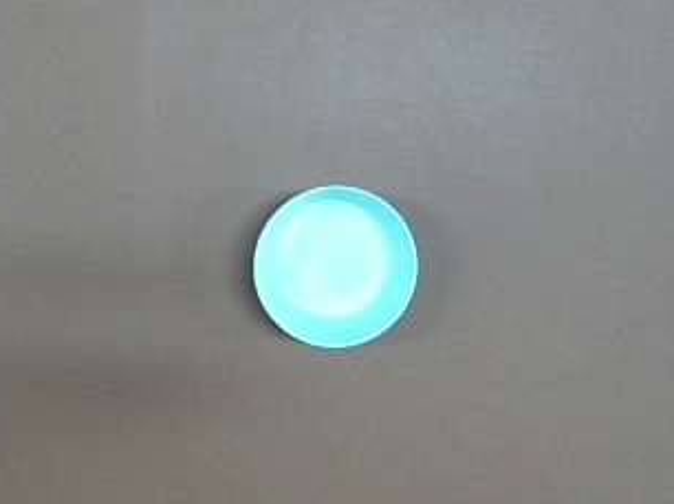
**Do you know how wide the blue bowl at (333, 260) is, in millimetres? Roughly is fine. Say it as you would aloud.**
one hundred twenty-three millimetres

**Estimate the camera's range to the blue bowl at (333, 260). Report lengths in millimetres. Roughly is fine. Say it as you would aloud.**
six hundred sixty-three millimetres

